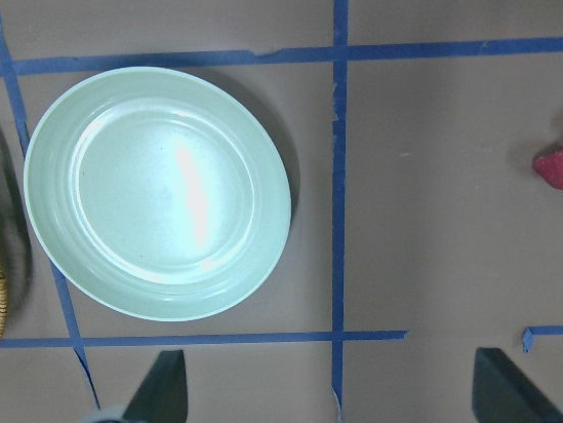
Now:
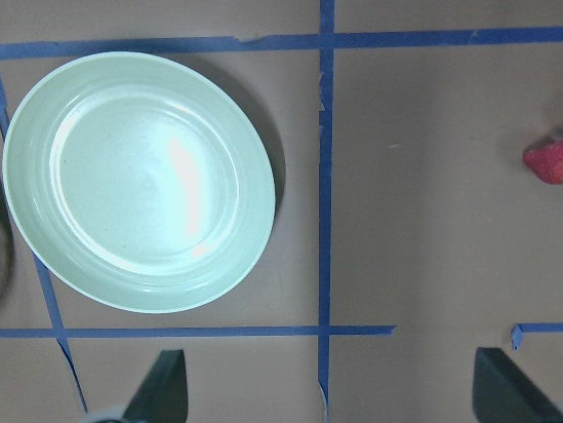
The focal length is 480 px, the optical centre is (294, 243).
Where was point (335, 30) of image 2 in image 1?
[349, 42]
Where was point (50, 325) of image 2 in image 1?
[67, 335]
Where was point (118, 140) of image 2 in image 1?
[136, 152]
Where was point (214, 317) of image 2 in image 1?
[229, 324]
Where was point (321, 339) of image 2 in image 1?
[334, 345]
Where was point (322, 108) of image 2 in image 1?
[336, 118]
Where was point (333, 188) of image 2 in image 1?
[347, 196]
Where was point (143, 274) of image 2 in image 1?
[159, 283]
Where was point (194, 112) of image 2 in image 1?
[210, 124]
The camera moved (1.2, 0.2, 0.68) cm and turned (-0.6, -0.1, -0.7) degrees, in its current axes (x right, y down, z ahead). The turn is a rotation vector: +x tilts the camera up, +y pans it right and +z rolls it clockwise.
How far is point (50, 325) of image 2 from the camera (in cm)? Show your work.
Match in image 1: (67, 335)
Lens distortion: small
Without the rotation = (67, 335) rotated by (0.6, 0.1, 0.7) degrees = (67, 327)
Parallax in x = 67 − 50 = 17 px
Pixels from centre = 67 − 294 = -227 px
Depth = (focal length × move right − pixels from centre × move ahead) / parallax = (480 × 1.2 − (-227) × 0.68) / 17 = (576 − (-154.36)) / 17 = 730.36 / 17 = 43.0 cm
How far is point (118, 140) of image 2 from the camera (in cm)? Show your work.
Match in image 1: (136, 152)
Lens distortion: small
Without the rotation = (136, 152) rotated by (0.6, 0.1, 0.7) degrees = (138, 145)
Parallax in x = 138 − 118 = 20 px
Pixels from centre = 138 − 294 = -156 px
Depth = (focal length × move right − pixels from centre × move ahead) / parallax = (480 × 1.2 − (-156) × 0.68) / 20 = (576 − (-106.08)) / 20 = 682.08 / 20 = 34.1 cm
